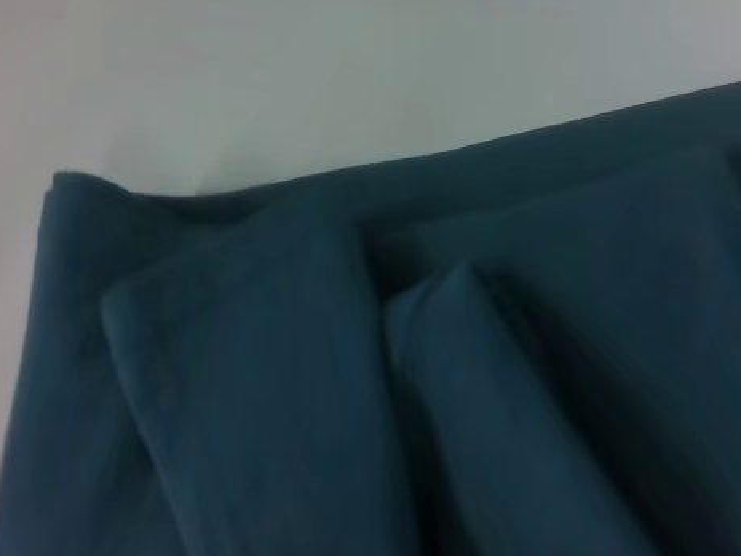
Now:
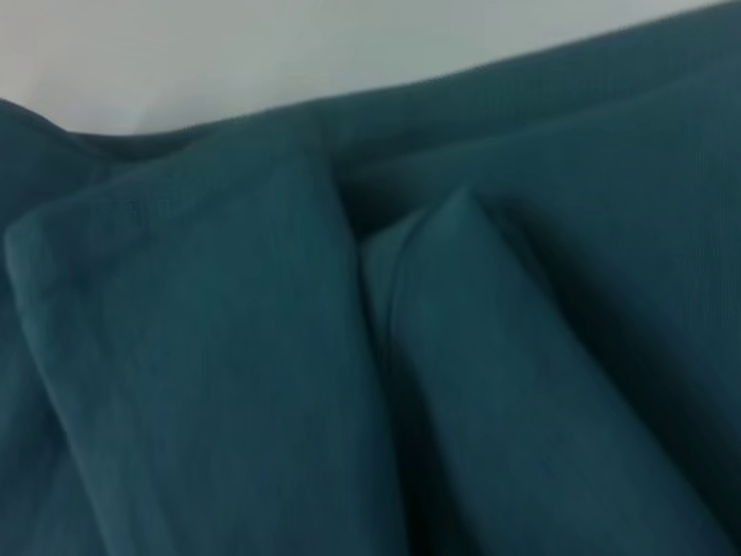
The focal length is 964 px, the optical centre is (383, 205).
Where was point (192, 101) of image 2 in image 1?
[244, 165]
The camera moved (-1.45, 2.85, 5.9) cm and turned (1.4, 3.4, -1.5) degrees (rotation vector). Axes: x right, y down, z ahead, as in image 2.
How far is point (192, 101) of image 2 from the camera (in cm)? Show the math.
Match in image 1: (244, 165)
Lens distortion: small
Corrected for the turn = (244, 165) rotated by (-1.4, -3.4, 1.5) degrees = (186, 184)
Shift in y = 184 - 101 = 83 px
Pixels from centre = 184 - 205 = -21 px
Depth = (focal length * move down - pixels from centre * move ahead) / shift = (964 * 2.85 - (-21) * 5.9) / 83 = (2747.4 - (-123.9)) / 83 = 2871.3 / 83 = 34.6 cm
